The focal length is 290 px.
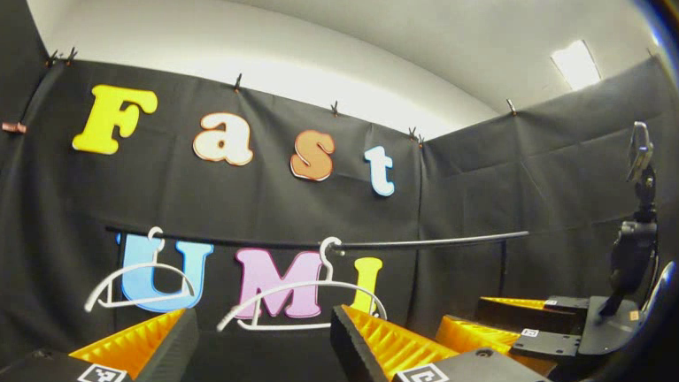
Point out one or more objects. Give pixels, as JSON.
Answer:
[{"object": "stand", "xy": [644, 214]}, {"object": "black rail", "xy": [407, 244]}]

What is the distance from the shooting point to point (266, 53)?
1497 millimetres

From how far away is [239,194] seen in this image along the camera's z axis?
96.1 cm

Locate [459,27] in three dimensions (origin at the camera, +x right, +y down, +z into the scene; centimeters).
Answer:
(104.5, -137.8, 173.5)

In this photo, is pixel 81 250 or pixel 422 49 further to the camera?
pixel 422 49

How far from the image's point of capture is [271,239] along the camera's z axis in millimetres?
984

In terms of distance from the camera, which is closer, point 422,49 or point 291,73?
point 291,73

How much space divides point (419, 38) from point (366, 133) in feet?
4.385

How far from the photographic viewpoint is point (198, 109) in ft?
3.116

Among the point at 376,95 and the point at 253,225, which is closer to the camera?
the point at 253,225

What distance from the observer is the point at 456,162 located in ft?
3.764

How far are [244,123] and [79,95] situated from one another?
2.318 ft

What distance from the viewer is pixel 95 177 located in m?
0.676

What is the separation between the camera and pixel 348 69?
5.933 feet

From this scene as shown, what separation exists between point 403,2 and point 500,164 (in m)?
1.497

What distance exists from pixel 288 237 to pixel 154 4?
1.871m

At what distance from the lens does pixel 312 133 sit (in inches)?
47.16

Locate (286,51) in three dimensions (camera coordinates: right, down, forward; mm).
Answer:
(-291, -1014, 1591)
